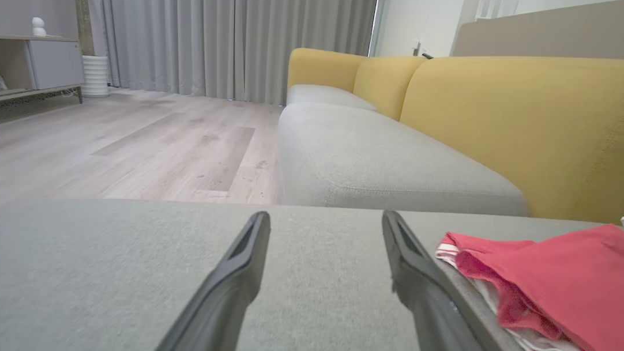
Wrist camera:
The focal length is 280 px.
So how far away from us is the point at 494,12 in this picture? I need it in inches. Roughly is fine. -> 63 inches
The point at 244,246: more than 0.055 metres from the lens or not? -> Yes
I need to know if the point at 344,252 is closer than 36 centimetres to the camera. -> Yes
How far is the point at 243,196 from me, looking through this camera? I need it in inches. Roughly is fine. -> 47 inches
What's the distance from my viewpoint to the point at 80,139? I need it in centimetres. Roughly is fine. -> 158 centimetres
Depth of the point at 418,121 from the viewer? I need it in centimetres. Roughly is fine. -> 138 centimetres
